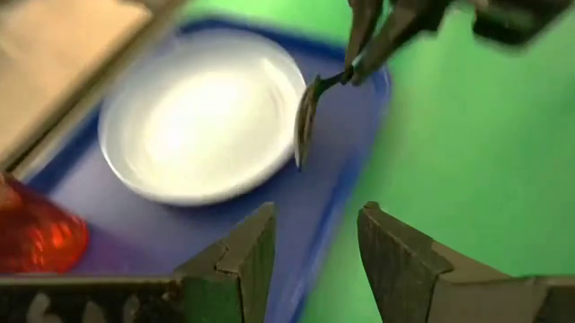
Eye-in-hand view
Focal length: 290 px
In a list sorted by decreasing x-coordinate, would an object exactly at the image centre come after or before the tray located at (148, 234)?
Before.
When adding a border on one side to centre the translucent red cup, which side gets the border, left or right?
Left.
